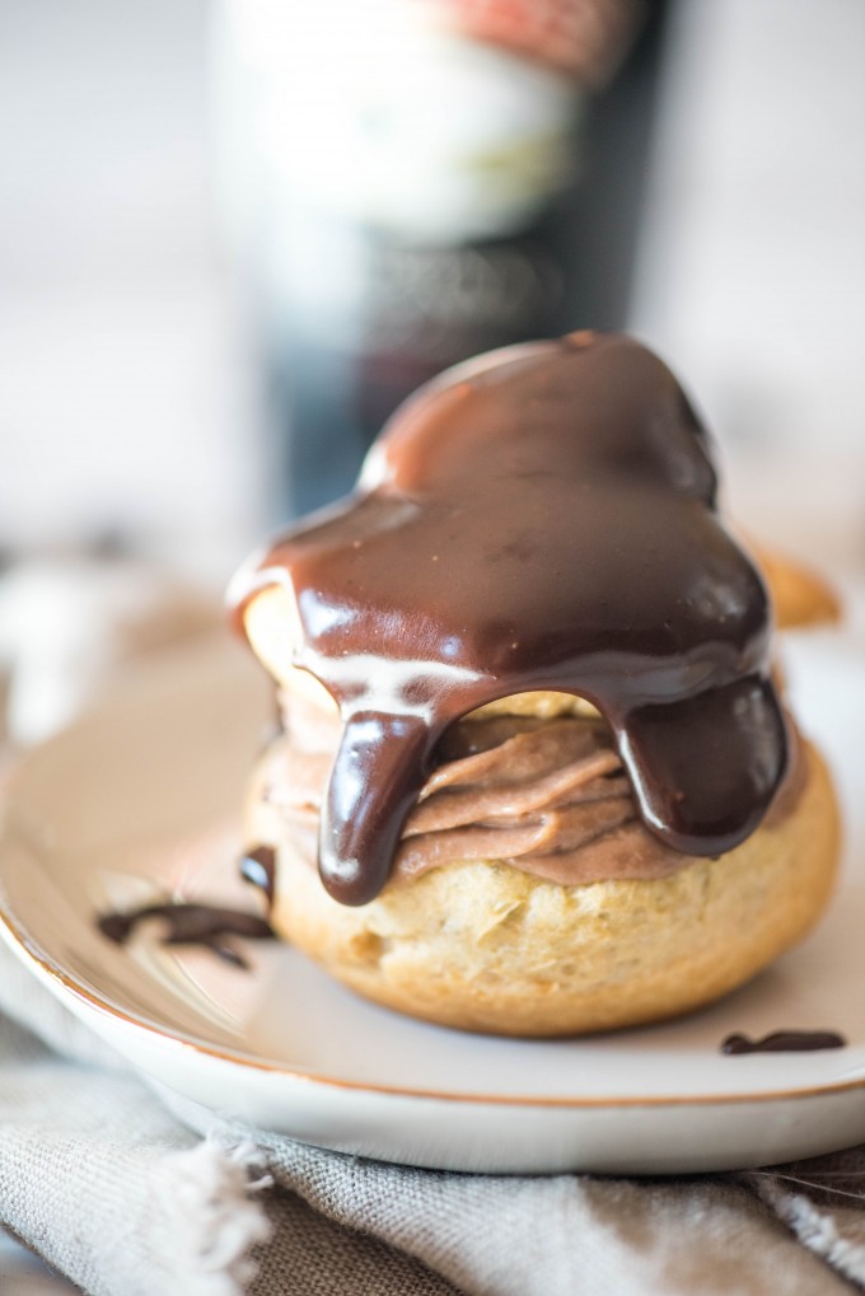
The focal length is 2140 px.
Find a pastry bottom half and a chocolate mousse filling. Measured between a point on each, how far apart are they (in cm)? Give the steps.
Pastry bottom half: at (562, 930), depth ≈ 24.9 cm
Chocolate mousse filling: at (496, 800), depth ≈ 24.7 cm
Gap in the image plane ≈ 1.7 cm
Depth gap = 24.9 - 24.7 = 0.2 cm
Distance = √(gap in the image plane² + depth gap²) = √(1.7² + 0.2²) = 1.7 cm
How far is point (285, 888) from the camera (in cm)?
26.5
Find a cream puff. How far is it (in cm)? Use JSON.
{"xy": [536, 711], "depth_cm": 25.2}
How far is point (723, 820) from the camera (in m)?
0.25
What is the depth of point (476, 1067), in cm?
25.3
